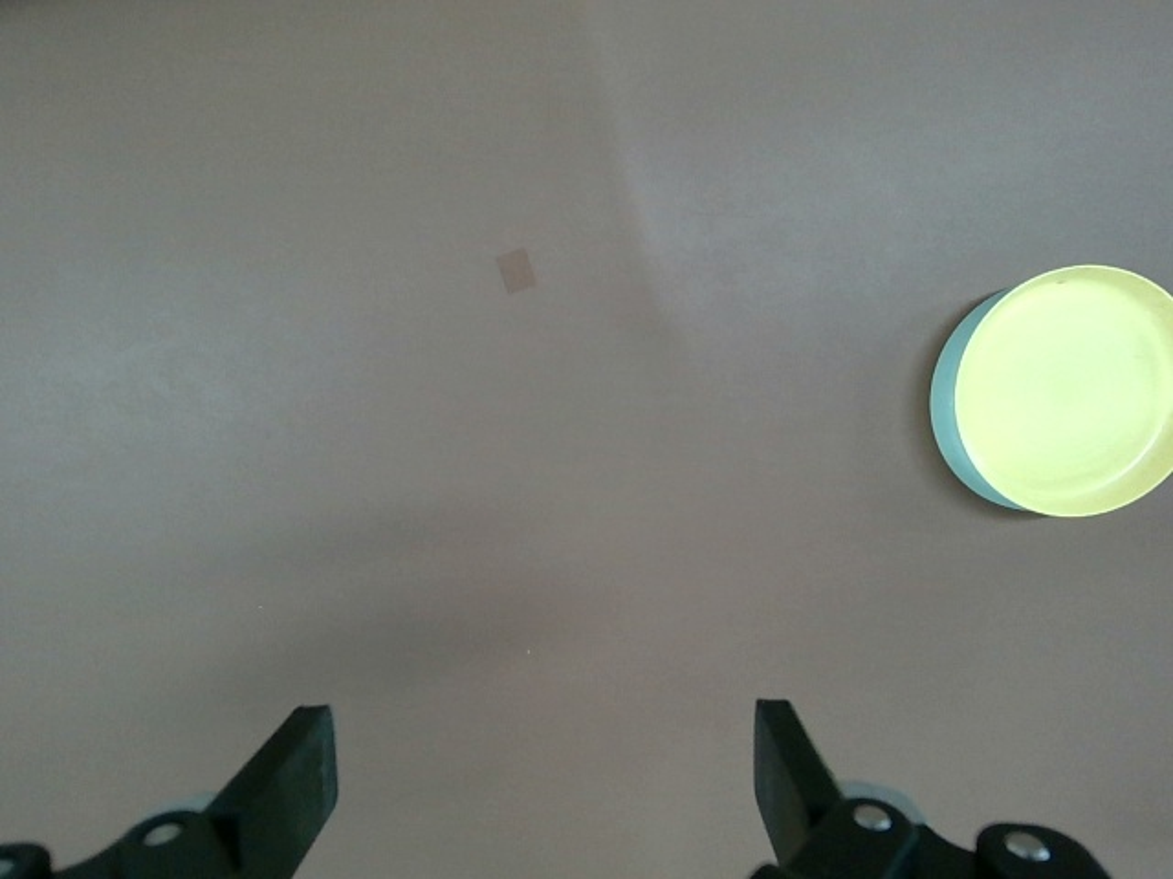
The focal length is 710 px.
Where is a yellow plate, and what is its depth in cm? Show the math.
Position in the image: (1065, 374)
Edges: (1063, 270), (1063, 515)
Apparent size = 515 - 270 = 245 px
Real size ~ 18.7 cm
Distance from the camera = focal length * real size / apparent size = 710 * 18.7 / 245 = 54.2 cm
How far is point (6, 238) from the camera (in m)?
0.54
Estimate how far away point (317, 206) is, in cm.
53.8
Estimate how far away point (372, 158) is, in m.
0.53
